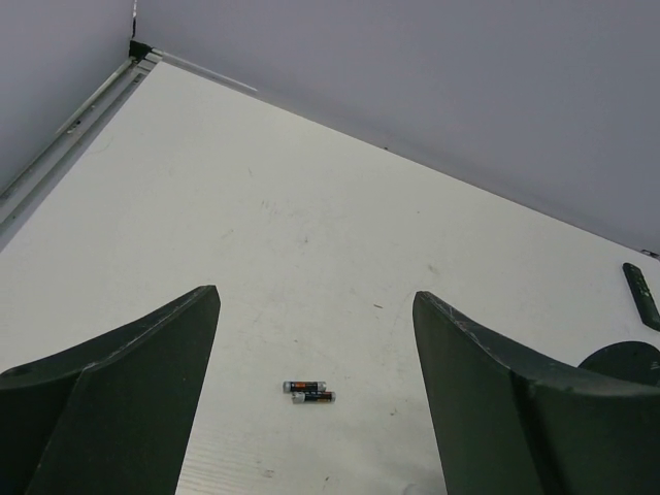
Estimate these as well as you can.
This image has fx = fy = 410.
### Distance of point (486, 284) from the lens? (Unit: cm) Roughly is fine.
Approx. 61 centimeters.

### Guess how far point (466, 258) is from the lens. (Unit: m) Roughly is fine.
Approx. 0.63 meters.

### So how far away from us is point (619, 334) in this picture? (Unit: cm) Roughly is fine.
Approx. 66 centimeters.

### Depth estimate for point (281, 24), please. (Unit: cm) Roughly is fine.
Approx. 64 centimeters.

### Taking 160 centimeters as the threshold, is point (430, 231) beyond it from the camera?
Nope.

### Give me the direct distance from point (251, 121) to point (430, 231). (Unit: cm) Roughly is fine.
Approx. 33 centimeters.

